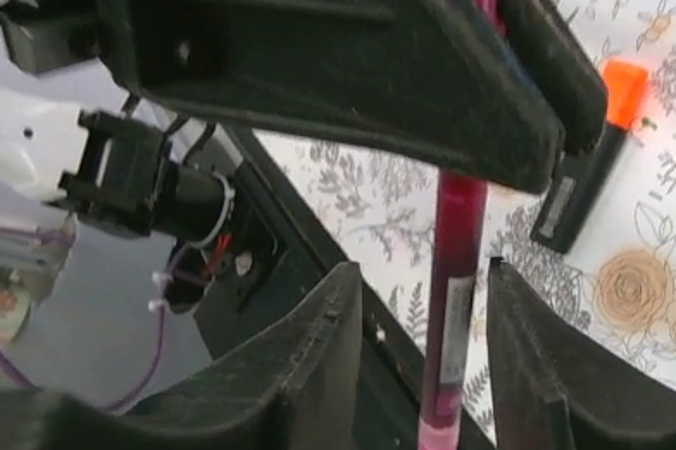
Query: Would the orange cap located at (625, 80) be right of centre in a horizontally flipped copy of this image?
Result: No.
Query: Swinging the camera right or left: which one points it more away from the orange cap located at (625, 80)?
Result: Left.
